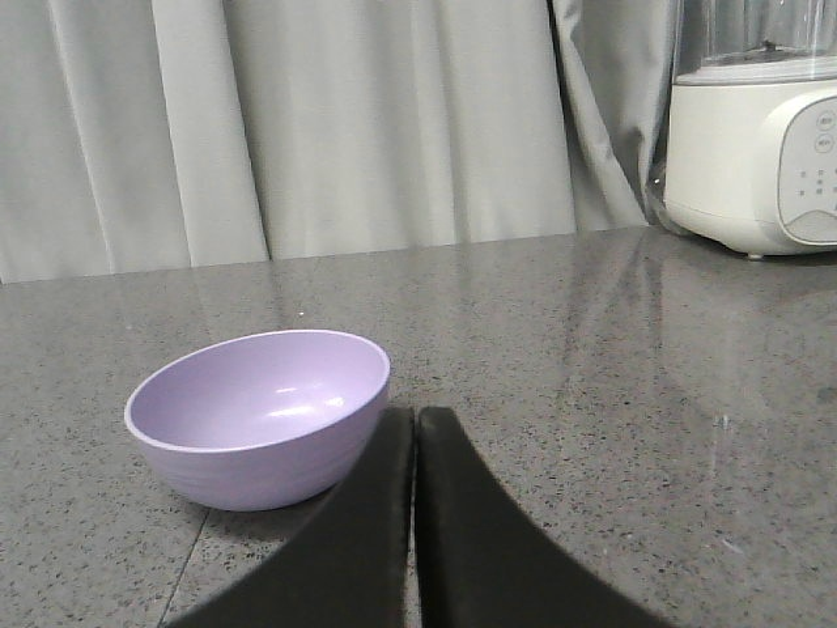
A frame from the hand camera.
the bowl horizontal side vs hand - left
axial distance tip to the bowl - 24 cm
